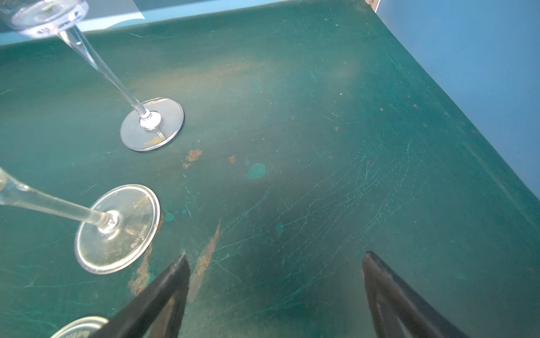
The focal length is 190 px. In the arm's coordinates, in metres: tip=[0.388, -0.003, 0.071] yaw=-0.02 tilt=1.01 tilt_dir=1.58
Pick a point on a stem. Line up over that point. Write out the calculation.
Stem: at (74, 211)
Where the gripper would land: (273, 268)
Error right in the picture ≈ -0.137 m
Error up in the picture ≈ 0.031 m
Picture right, in the arm's axes = (cos(yaw), sin(yaw)) = (cos(-0.02), sin(-0.02)) = (1.000, -0.020)
Picture up, in the arm's axes = (-sin(yaw), cos(yaw)) = (0.020, 1.000)
Move = error right × picture right + error up × picture up = -0.137 × (1.000, -0.020) + 0.031 × (0.020, 1.000) = (-0.136, 0.034) m
New position = tip + move = (0.388, -0.003) + (-0.136, 0.034) = (0.252, 0.031) m
Length of the move = √((-0.136)² + 0.034²) = 0.140 m
Lined up to begin with (within 0.02 m)? 0.140 ≥ 0.02, so no
